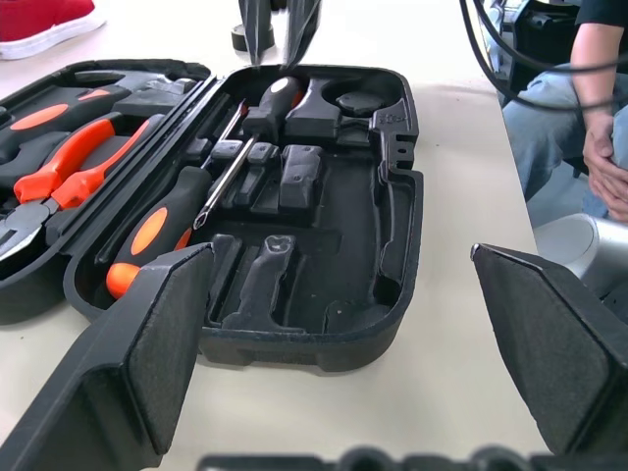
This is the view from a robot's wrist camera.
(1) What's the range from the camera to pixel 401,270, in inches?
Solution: 6.0 in
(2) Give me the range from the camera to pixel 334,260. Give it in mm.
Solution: 180 mm
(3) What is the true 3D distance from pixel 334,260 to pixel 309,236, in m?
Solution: 0.021 m
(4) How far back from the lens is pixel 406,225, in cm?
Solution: 17.1 cm
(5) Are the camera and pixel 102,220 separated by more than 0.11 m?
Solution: Yes
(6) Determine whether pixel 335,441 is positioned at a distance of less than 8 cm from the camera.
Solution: No
